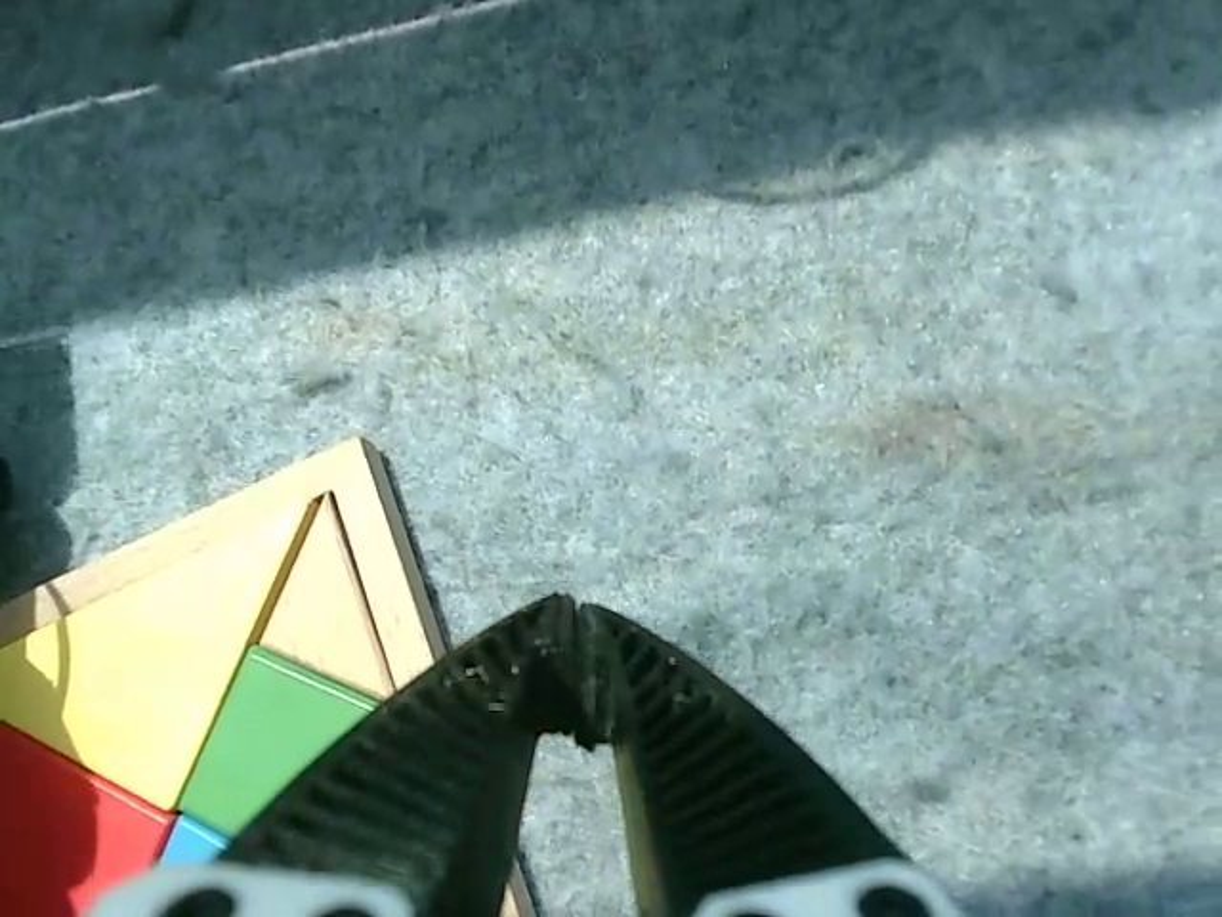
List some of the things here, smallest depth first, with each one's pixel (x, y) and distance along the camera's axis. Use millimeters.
1. blue puzzle block: [189, 841], 174 mm
2. green puzzle block: [277, 715], 177 mm
3. red puzzle block: [73, 835], 178 mm
4. yellow triangle block: [321, 619], 180 mm
5. yellow triangle block: [130, 684], 184 mm
6. wooden tangram tray: [123, 665], 186 mm

